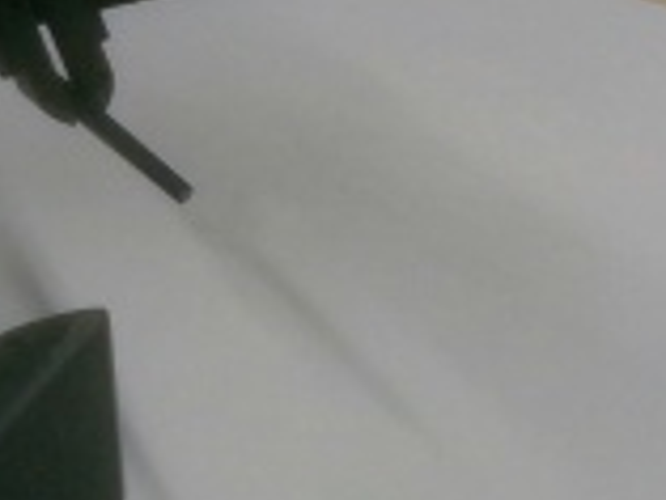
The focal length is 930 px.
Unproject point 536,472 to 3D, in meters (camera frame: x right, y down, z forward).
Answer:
(0.057, 0.062, 0.252)

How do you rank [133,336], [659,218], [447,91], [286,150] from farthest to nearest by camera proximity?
[447,91], [286,150], [659,218], [133,336]

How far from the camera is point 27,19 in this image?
0.878 ft

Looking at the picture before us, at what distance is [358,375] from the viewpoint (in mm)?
292

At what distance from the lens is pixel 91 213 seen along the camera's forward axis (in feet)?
1.274

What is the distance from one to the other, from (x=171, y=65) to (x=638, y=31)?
9.96 inches

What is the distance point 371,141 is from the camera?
1.375 feet

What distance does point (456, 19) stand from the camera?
1.747ft

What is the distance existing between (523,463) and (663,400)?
5.0 centimetres

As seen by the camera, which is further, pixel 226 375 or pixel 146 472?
pixel 226 375

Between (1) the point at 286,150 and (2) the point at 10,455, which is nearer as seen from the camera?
(2) the point at 10,455

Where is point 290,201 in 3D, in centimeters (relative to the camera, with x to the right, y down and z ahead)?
(-1.7, -2.0, 38.4)

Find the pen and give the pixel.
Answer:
(142, 154)

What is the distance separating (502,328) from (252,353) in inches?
3.29

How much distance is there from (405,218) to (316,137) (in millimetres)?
81

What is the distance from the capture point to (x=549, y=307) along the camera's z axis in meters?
0.312

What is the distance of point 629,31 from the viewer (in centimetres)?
50.0

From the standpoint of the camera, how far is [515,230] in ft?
1.156
